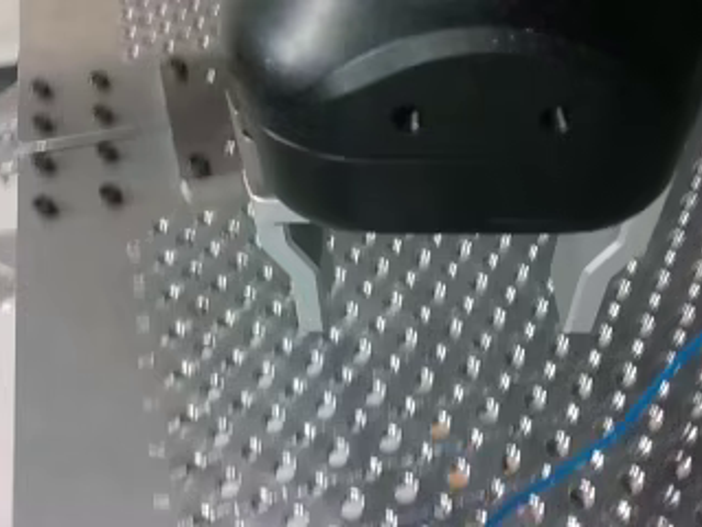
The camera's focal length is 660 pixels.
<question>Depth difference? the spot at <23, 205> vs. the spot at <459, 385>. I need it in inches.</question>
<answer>approximately 2.5 inches</answer>
